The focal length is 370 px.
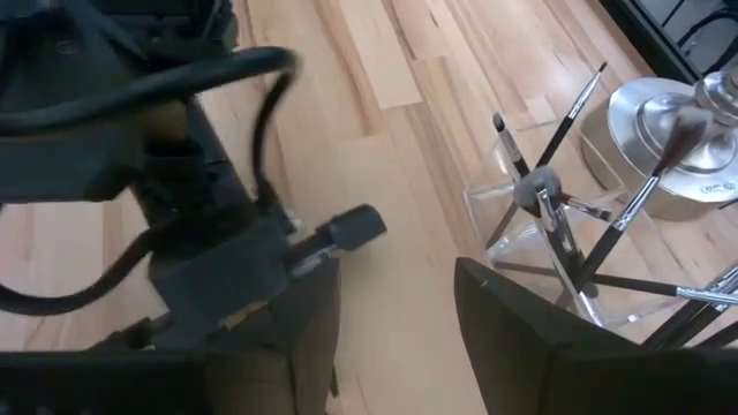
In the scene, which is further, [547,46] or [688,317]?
[547,46]

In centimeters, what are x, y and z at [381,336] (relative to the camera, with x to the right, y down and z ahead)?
(1.0, 8.6, 25.6)

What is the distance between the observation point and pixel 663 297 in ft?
0.929

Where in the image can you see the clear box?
(502,225)

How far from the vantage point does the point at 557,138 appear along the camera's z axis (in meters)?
0.244

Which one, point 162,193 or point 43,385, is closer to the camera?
point 43,385

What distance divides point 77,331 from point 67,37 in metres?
0.198

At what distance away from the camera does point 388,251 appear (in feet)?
0.922

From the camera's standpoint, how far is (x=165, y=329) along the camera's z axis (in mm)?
207

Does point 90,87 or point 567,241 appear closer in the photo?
point 90,87

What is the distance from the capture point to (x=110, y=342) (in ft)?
0.698

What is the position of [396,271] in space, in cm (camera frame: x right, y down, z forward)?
(2.2, 4.5, 27.5)

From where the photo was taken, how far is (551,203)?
0.186 metres

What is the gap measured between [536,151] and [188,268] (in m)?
0.299

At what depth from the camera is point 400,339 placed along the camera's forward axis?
0.256m

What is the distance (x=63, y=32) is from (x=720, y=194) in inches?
16.05

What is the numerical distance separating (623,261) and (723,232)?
0.330 feet

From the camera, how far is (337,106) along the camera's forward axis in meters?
0.333
